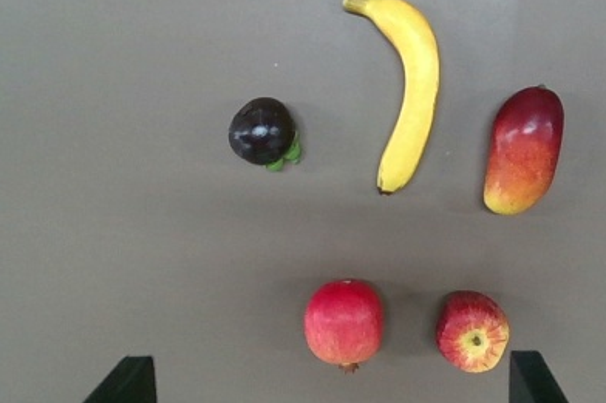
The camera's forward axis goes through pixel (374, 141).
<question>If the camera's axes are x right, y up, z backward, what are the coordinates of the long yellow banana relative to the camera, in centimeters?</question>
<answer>(1.9, 11.1, -54.1)</answer>
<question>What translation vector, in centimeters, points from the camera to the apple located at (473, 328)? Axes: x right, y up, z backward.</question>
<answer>(9.1, -17.2, -55.0)</answer>
